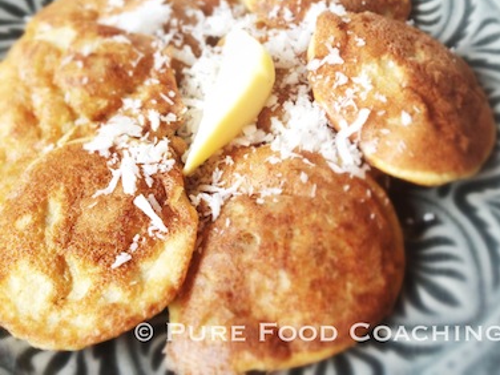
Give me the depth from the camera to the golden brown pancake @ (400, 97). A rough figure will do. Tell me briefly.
Depth: 13 inches.
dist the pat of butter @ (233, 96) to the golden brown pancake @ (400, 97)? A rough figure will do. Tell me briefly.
~2 inches
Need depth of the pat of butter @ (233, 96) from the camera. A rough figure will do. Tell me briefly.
Roughly 13 inches from the viewpoint.
